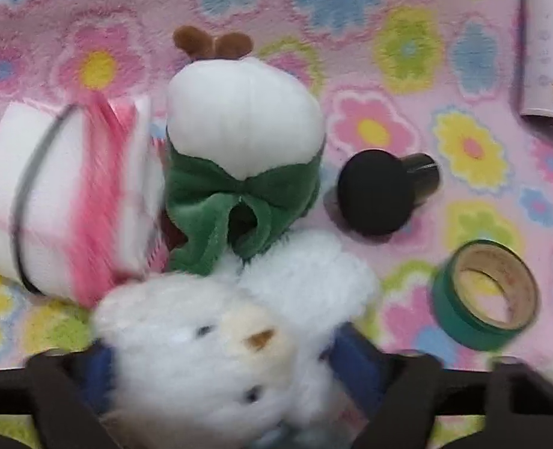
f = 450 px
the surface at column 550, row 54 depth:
25.2 centimetres.
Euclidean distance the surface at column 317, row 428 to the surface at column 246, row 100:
10.7 centimetres.
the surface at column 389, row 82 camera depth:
27.1 centimetres.
